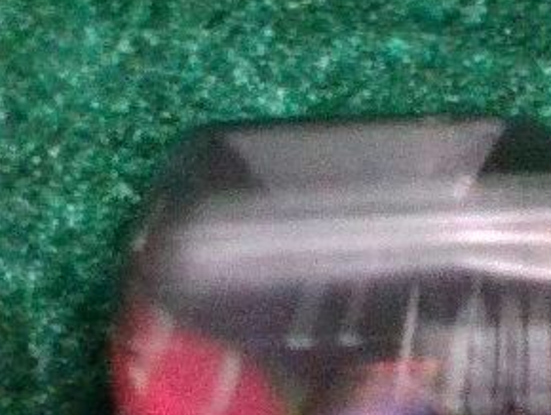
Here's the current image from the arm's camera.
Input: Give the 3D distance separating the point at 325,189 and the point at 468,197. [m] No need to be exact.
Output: Approximately 0.01 m
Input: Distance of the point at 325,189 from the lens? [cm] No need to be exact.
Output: Approximately 9 cm
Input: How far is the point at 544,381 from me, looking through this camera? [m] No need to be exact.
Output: Approximately 0.09 m
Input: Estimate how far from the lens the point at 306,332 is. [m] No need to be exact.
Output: Approximately 0.09 m
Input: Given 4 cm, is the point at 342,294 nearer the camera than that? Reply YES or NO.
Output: NO
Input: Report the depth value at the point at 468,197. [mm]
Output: Approximately 93 mm
